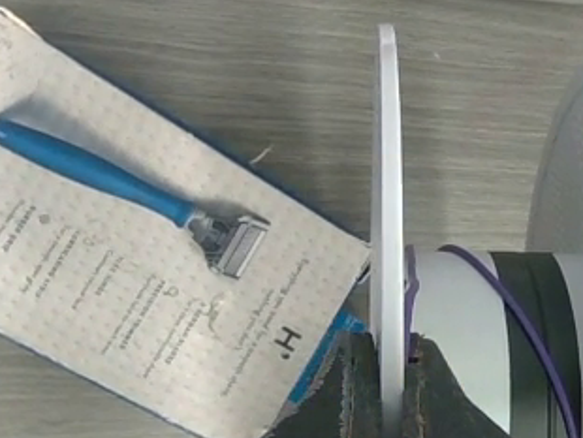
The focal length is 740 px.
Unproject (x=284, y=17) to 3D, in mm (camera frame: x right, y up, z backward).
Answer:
(-2, 99, -375)

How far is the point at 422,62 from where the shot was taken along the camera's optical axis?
386 millimetres

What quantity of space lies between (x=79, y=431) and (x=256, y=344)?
0.093 m

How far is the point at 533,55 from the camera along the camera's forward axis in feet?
1.304

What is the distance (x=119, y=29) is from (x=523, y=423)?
0.272 metres

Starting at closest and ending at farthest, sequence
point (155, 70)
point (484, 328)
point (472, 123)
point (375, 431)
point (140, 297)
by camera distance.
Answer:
point (375, 431)
point (484, 328)
point (140, 297)
point (155, 70)
point (472, 123)

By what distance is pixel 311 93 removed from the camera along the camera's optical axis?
0.376m

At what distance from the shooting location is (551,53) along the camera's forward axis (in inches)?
15.71

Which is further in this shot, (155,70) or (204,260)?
(155,70)

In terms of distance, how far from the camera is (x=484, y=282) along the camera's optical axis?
0.600 ft

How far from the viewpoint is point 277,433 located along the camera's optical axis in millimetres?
94

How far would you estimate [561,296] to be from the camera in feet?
0.588

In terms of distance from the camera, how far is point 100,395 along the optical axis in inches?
13.92

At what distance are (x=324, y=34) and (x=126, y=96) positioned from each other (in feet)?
0.349

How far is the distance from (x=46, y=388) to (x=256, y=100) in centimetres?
16.6

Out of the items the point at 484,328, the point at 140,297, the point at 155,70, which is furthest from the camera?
the point at 155,70

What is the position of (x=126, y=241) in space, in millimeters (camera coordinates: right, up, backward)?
(-68, -10, -325)

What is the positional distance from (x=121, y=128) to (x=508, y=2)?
0.712ft

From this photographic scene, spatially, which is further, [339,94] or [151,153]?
[339,94]

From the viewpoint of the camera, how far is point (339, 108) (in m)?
0.378

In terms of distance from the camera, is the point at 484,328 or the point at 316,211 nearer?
the point at 484,328

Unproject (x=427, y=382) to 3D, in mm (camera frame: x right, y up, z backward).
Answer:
(21, -25, -111)

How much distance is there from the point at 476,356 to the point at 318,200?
20.9 centimetres
